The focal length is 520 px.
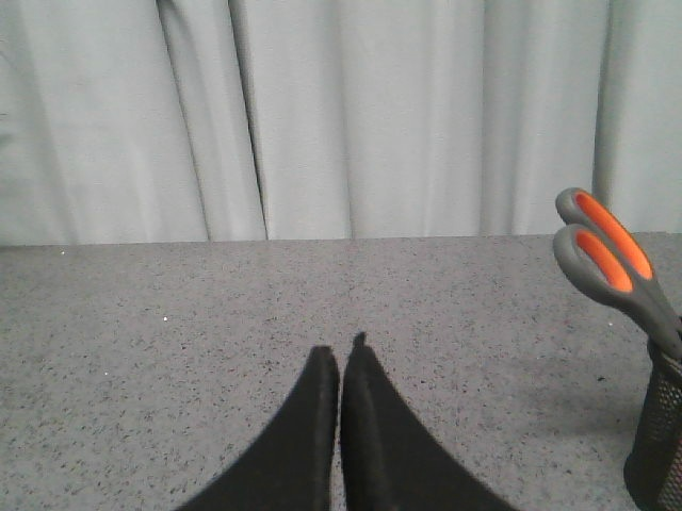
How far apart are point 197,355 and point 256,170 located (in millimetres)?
249

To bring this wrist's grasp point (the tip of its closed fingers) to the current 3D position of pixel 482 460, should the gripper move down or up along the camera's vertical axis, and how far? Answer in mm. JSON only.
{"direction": "down", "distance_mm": 109}

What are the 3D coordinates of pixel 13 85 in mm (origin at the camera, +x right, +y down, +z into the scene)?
(-354, -160, 572)

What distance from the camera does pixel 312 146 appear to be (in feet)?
1.957

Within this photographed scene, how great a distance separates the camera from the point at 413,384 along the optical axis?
1.306ft

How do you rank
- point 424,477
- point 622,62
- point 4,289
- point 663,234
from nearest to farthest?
point 424,477, point 4,289, point 622,62, point 663,234

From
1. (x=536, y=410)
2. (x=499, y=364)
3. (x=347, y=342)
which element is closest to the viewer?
(x=536, y=410)

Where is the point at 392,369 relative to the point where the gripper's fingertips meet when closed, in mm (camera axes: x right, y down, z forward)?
(40, 74, 298)

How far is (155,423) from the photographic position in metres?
0.369

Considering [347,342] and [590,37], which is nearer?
[347,342]

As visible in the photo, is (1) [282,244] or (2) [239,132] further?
(1) [282,244]

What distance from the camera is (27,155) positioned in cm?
60.3

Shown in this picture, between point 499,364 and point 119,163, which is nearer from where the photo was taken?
point 499,364

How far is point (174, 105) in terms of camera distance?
0.585m

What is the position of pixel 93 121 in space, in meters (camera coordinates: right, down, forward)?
(-0.281, -0.127, 0.599)

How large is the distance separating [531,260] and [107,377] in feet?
1.425

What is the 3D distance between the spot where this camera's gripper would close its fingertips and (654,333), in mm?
226

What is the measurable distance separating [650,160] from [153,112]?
56.6 cm

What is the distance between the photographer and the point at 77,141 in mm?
609

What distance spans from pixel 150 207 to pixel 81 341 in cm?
21.0

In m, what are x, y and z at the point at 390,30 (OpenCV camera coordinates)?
(0.053, -0.220, 0.570)

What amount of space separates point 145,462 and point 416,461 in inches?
12.61

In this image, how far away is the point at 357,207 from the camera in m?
0.658

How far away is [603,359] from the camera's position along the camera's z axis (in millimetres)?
421

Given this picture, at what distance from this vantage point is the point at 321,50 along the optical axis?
21.96 inches

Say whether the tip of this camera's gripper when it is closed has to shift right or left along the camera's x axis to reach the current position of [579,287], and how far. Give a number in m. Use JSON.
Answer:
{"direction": "right", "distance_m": 0.116}
